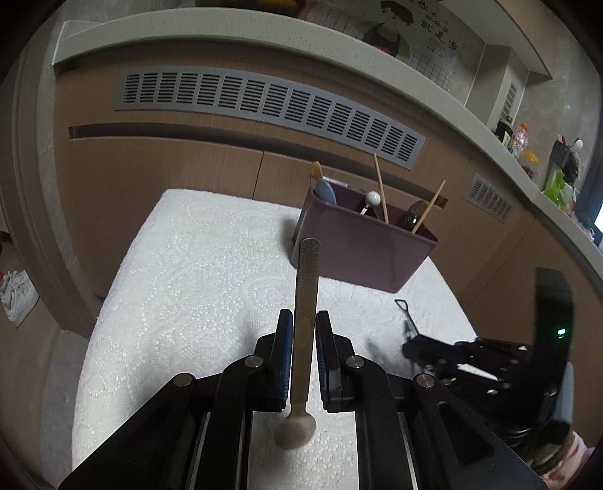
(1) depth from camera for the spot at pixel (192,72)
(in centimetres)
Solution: That's 25.2 centimetres.
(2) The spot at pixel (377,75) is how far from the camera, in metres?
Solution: Depth: 0.274 metres.
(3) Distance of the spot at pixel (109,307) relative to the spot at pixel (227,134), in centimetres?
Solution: The distance is about 31.8 centimetres.
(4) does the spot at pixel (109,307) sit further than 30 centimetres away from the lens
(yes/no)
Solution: no
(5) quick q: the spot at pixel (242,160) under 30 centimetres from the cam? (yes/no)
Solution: no
